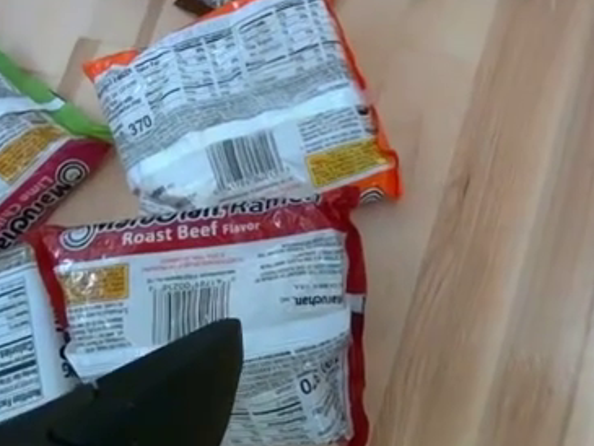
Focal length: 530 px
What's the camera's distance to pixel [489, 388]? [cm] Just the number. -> 21.8
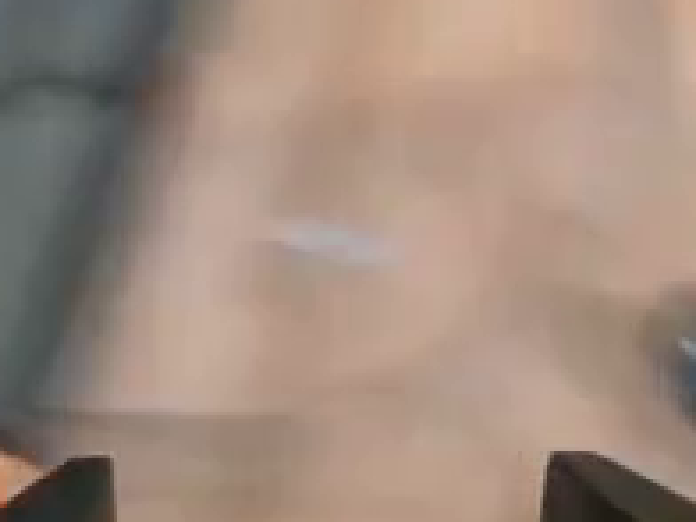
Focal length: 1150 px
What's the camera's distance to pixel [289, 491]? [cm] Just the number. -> 36.1
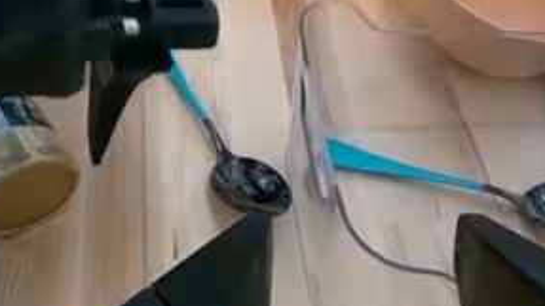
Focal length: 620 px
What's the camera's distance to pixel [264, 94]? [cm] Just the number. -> 43.6
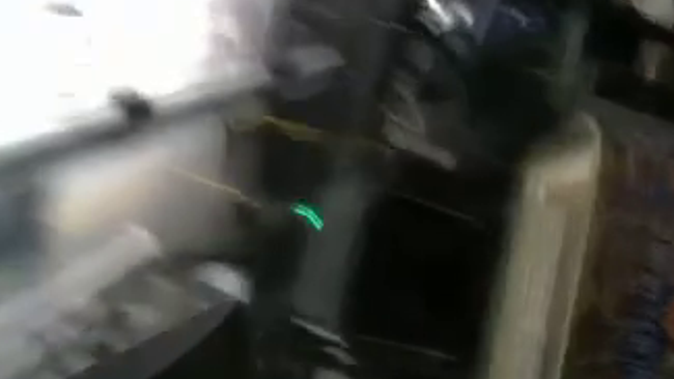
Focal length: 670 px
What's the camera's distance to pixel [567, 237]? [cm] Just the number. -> 10.3
